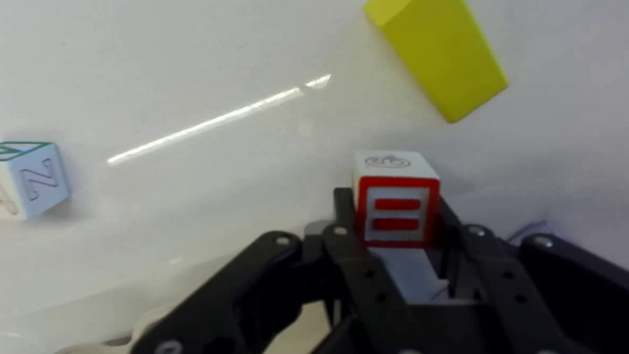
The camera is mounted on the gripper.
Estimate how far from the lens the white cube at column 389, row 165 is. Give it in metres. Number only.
0.158

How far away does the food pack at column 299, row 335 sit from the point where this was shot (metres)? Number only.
0.231

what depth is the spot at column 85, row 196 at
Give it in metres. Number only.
0.209

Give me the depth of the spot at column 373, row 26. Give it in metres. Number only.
0.162

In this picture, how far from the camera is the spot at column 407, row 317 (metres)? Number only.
0.081

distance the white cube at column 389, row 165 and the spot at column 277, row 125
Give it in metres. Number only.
0.058

